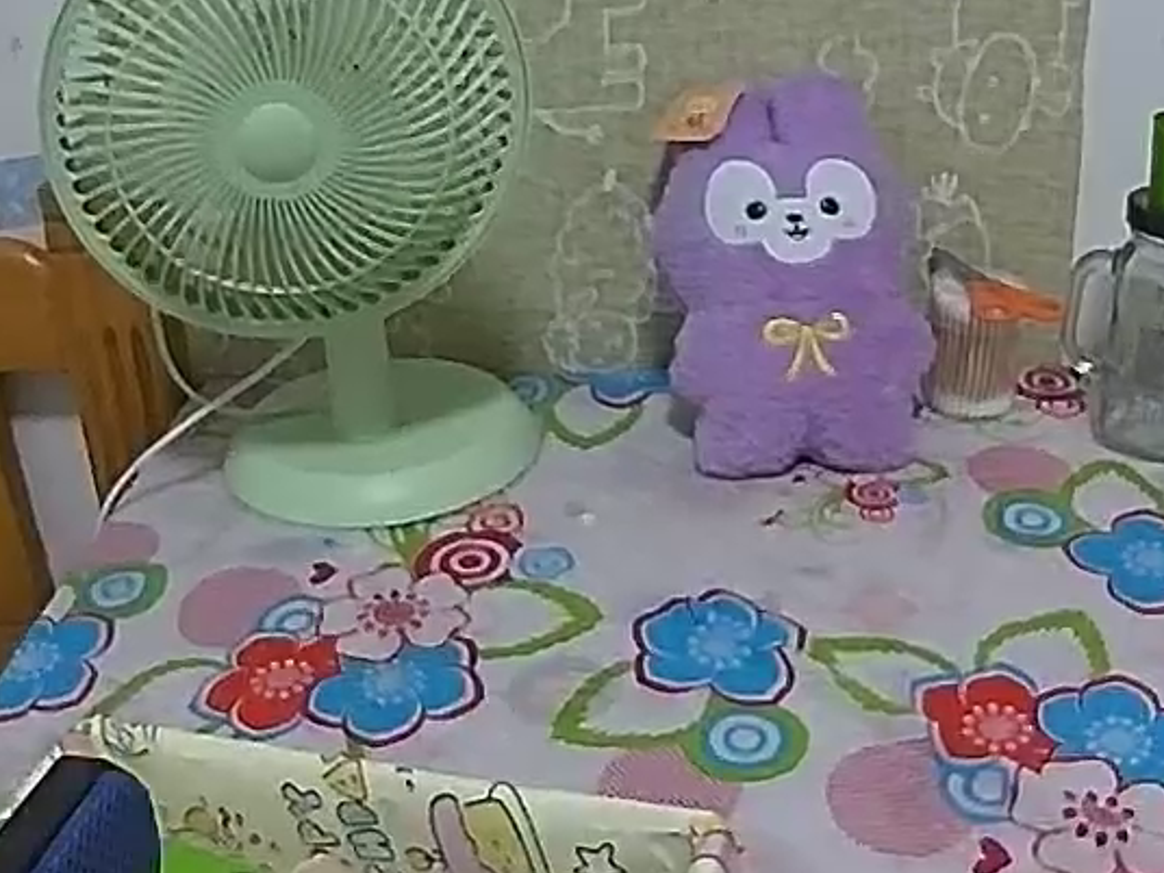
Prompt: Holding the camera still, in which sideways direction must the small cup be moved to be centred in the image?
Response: left

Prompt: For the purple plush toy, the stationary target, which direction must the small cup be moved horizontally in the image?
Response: left

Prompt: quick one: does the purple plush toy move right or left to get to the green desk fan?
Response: left

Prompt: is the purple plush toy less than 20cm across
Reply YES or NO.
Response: YES

